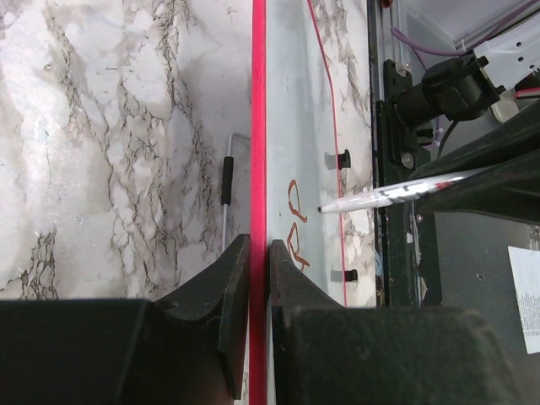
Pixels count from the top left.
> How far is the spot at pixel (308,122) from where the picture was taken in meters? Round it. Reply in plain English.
The spot at pixel (308,122) sits 0.26 m from the camera.
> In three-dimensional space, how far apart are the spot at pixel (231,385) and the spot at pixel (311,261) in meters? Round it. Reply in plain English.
The 3D distance between the spot at pixel (231,385) and the spot at pixel (311,261) comes to 0.14 m.
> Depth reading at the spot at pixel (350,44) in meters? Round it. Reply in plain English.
The spot at pixel (350,44) appears at a camera distance of 0.54 m.
